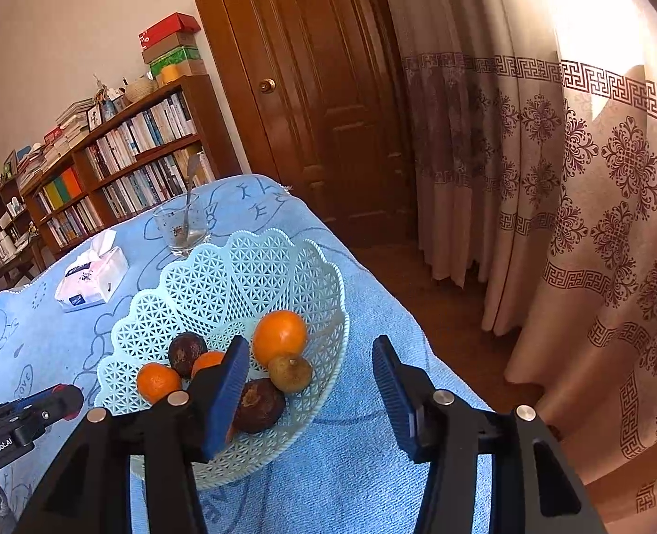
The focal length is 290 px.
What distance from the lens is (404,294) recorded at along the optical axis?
3.952 feet

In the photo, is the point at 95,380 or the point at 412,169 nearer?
the point at 95,380

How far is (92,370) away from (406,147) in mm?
1380

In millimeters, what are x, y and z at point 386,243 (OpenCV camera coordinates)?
(316, -128, 1557)

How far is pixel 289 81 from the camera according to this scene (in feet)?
3.573

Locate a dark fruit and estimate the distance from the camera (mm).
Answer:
(259, 405), 160 mm

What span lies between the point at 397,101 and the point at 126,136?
1287 millimetres

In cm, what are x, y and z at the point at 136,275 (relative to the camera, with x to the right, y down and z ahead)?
(-28.4, 1.3, 36.4)

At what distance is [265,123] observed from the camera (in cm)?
121.2

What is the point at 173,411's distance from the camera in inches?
2.60

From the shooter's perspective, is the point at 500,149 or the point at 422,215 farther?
the point at 422,215

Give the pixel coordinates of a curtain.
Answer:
[594,244]

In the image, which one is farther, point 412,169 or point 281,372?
point 412,169

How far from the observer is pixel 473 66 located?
2.080 ft

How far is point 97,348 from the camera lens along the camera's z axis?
10.28 inches

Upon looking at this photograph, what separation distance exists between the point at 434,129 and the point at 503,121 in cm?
33.5

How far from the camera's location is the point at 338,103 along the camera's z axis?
3.772 feet

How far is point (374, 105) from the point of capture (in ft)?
3.763

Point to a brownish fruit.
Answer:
(290, 373)

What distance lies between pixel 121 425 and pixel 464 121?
97.6cm
